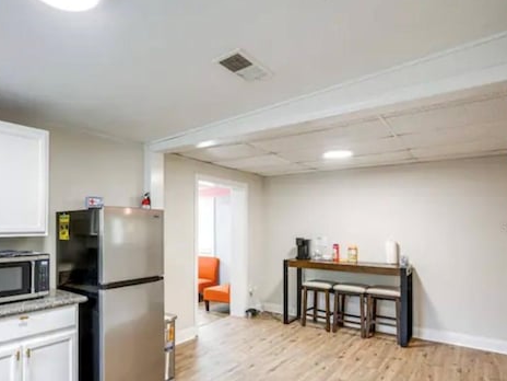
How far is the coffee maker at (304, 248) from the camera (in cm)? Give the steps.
Endpoints: (303, 237), (303, 259)
Physical size ~ 33.2 cm
Apparent size = 259 - 237 = 22 px
Focal length ~ 350 px
Distance = focal length * physical size / apparent size = 350 * 33.2 / 22 = 528.2 cm
